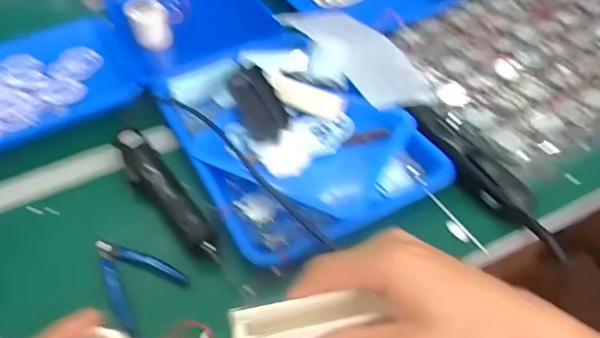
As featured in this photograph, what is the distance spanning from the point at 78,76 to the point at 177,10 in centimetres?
19.0

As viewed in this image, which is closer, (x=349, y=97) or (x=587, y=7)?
(x=349, y=97)

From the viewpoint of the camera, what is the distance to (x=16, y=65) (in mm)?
663

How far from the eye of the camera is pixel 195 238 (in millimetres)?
428

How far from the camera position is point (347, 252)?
0.934 feet

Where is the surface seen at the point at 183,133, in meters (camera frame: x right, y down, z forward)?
(-0.152, -0.046, 0.538)

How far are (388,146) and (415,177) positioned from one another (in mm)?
46

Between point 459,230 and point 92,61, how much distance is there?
606 mm

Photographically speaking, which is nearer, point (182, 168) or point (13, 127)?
point (182, 168)

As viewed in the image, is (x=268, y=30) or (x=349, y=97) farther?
(x=268, y=30)

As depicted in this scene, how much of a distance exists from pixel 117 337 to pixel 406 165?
36.5 centimetres

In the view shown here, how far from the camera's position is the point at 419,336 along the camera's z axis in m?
0.259

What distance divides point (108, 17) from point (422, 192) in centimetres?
61.7

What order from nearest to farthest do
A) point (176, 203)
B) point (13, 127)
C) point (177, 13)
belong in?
point (176, 203) < point (13, 127) < point (177, 13)

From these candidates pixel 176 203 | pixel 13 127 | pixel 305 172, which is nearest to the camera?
pixel 176 203

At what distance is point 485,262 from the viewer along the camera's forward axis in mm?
465

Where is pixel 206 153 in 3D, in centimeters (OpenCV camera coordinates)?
(-11.5, -1.8, 50.8)

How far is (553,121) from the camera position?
53.7cm

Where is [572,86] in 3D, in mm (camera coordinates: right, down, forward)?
(325, -100, 570)

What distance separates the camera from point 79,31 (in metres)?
0.724

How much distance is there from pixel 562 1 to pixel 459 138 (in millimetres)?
367

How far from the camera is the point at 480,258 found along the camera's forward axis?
1.528ft

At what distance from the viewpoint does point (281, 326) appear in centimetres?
27.5
